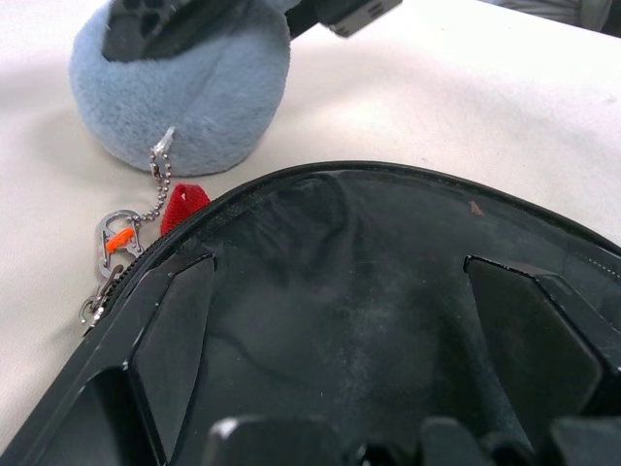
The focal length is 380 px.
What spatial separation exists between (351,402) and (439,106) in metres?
0.204

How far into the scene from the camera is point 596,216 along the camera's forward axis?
17.5 cm

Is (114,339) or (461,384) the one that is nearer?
(114,339)

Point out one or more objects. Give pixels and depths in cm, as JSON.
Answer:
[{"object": "paddle", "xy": [389, 291], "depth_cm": 12.0}]

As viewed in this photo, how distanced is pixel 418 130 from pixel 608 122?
0.426 ft

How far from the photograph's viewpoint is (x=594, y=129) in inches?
9.17

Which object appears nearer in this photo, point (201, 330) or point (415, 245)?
point (201, 330)

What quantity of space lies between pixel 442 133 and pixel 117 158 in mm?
172

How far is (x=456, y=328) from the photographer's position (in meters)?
0.110

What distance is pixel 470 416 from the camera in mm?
92

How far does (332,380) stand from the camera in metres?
0.099

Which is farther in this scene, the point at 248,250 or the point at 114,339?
the point at 248,250

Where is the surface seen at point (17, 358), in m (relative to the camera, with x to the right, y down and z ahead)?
(-0.084, 0.035, 0.108)

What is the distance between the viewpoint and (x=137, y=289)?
71 mm

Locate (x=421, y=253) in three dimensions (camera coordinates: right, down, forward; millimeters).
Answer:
(38, 6, 131)

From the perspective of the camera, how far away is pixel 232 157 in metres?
0.165

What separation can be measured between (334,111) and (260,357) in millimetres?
163

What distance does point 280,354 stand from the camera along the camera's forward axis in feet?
0.338
